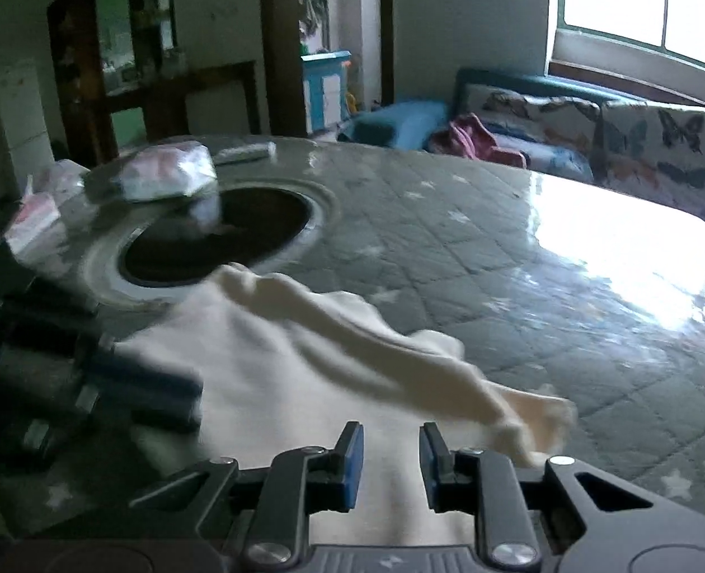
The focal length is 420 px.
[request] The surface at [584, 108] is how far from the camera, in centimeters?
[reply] about 143.6 cm
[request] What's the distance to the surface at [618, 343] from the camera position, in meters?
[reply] about 0.261 m
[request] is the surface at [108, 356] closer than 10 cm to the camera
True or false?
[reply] false
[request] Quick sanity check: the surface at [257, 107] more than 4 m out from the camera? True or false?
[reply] false
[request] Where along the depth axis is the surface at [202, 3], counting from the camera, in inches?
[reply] about 84.0 in
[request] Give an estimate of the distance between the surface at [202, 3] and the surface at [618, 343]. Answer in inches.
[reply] about 115.8 in
